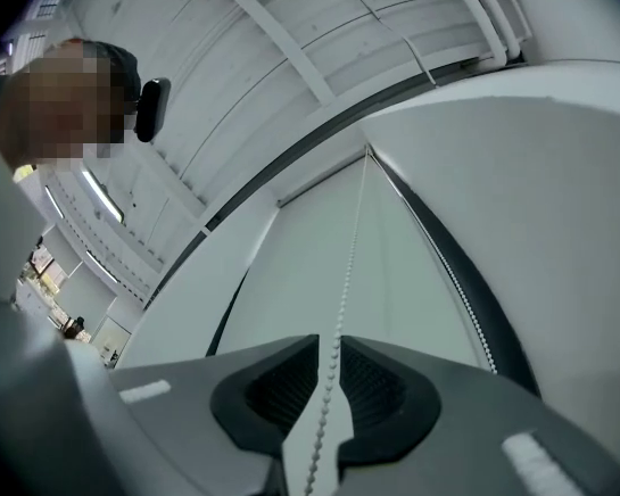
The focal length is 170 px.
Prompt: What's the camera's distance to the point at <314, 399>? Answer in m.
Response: 0.217

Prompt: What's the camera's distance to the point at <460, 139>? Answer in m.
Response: 0.096

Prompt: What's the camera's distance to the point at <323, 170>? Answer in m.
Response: 1.054

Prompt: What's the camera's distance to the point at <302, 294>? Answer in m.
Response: 0.433

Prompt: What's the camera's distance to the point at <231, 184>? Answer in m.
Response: 1.328

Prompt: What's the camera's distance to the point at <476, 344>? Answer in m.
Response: 0.137

